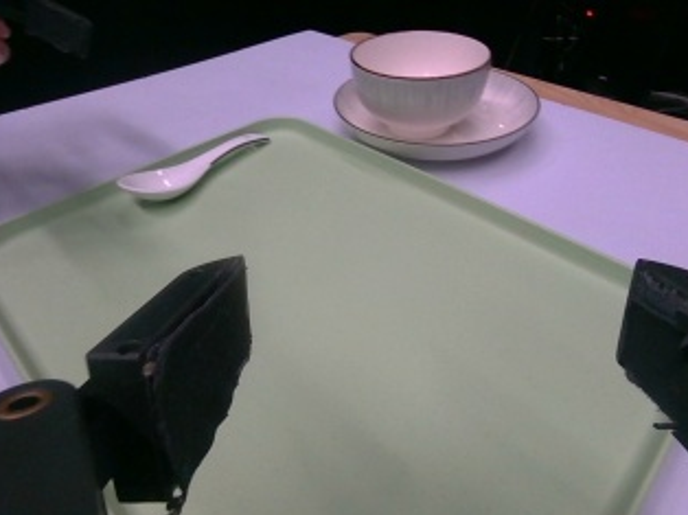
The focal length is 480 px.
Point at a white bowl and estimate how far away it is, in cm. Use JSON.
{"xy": [413, 60], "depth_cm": 41.7}
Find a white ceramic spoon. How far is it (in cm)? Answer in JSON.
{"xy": [156, 185], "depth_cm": 34.3}
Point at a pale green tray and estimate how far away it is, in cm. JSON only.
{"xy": [441, 408], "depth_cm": 21.7}
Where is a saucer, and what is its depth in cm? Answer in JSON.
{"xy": [502, 115], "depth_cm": 41.8}
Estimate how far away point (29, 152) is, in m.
0.41
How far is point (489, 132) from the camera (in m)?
0.40
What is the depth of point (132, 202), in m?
0.34
